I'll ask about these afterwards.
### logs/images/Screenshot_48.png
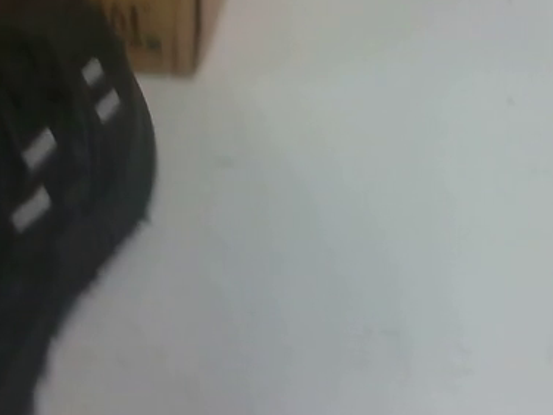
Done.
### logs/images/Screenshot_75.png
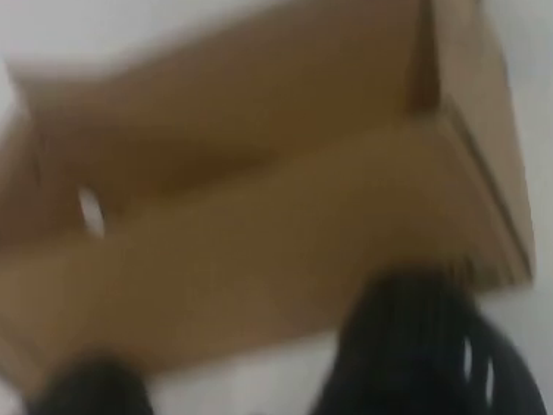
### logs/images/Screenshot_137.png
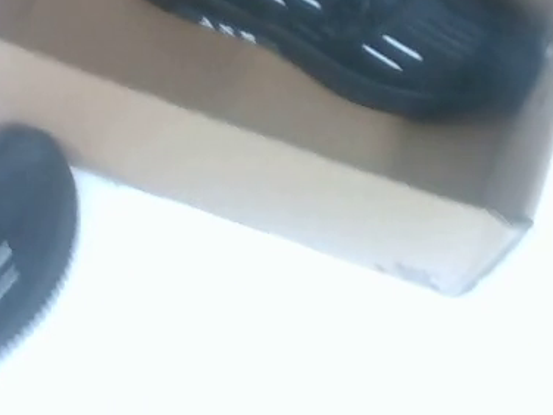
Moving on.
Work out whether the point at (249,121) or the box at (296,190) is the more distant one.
point at (249,121)

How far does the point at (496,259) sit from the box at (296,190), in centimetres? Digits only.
10.5

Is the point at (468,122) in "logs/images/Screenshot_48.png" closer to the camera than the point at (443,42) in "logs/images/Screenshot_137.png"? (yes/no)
yes

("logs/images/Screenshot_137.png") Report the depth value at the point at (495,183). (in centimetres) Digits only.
50.6

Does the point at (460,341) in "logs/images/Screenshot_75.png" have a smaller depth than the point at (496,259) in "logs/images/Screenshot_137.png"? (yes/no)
yes

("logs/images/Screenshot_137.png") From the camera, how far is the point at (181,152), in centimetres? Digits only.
45.2

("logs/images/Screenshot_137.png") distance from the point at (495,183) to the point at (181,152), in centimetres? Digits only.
18.1

